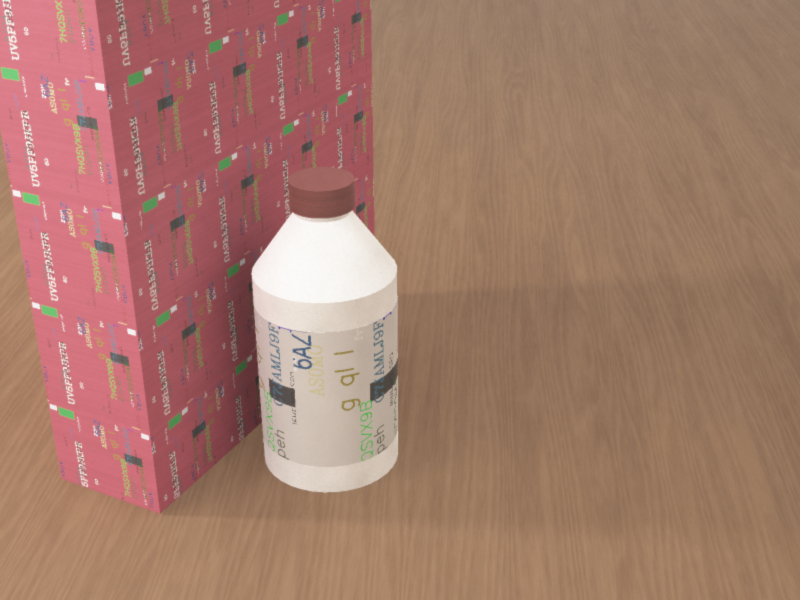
Question: What's the camera's distance to the spot at pixel 458,159, in m? Use a full sentence.
Answer: Measured from the camera, the spot at pixel 458,159 is 0.954 meters away.

Question: how far is it the bottle located at 327,341 to the spot at pixel 458,159
Give it in m. Use a full sentence.
Answer: The direct distance between the bottle located at 327,341 and the spot at pixel 458,159 works out to 0.471 meters.

Question: Based on this photo, what's the distance between the spot at pixel 214,596 and the spot at pixel 212,402, in m? Use a full sentence.
Answer: The distance separating the spot at pixel 214,596 and the spot at pixel 212,402 is roughly 0.104 meters.

Question: Measure the spot at pixel 348,401 to the spot at pixel 723,171, straight line. Give it in m. Use a full sentence.
Answer: The estimated distance from the spot at pixel 723,171 to the spot at pixel 348,401 is 0.516 meters.

Question: Estimate the distance from the camera to the bottle located at 327,341. Give it in m. Tell me briefly.
Answer: The depth of the bottle located at 327,341 is 0.510 meters.

Question: Compare the depth of the spot at pixel 86,213 and the spot at pixel 212,402; which is closer to the camera? Use a full sentence.
Answer: Weighing the spot at pixel 86,213 against the spot at pixel 212,402 for camera distance, the nearer is the spot at pixel 86,213.

Question: am i right that the spot at pixel 723,171 is further from camera than the spot at pixel 348,401
Answer: Yes

